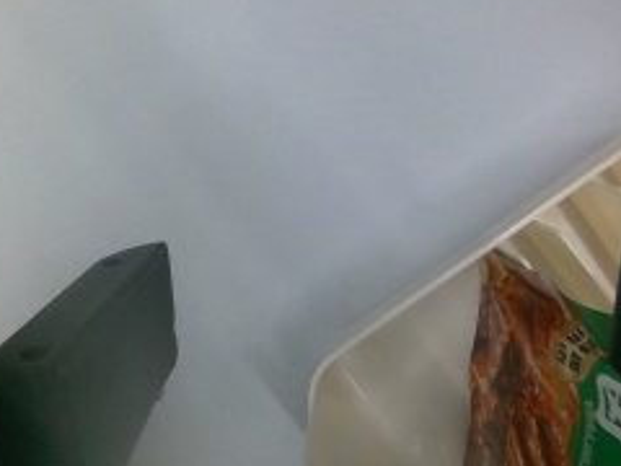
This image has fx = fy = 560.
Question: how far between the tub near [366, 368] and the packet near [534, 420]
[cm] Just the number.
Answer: 10.1

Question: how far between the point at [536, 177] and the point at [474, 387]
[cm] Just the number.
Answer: 11.5

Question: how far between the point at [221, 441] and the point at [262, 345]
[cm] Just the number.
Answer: 6.3

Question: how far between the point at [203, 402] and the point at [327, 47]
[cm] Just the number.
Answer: 20.2

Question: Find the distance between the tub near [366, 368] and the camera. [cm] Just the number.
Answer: 30.4

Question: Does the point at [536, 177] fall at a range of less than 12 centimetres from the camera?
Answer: no

